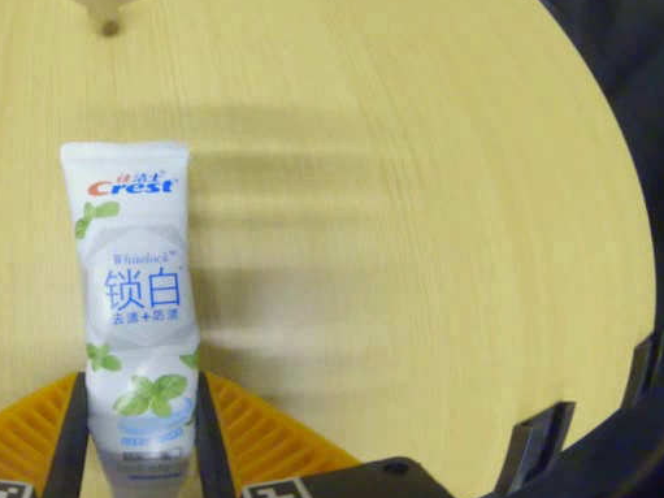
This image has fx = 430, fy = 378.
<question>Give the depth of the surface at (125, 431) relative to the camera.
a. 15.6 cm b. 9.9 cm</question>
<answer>b</answer>
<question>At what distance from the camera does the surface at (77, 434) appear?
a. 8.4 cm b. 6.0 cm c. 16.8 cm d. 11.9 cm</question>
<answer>a</answer>
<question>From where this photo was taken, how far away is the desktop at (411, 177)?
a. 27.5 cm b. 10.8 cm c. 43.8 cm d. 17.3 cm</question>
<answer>a</answer>
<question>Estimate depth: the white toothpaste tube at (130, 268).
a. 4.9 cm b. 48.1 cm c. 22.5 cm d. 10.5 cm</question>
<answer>d</answer>
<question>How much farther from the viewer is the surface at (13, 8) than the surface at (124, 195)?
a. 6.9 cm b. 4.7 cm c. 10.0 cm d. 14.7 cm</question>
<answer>c</answer>
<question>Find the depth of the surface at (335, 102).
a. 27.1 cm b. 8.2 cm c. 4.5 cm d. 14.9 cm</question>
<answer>a</answer>
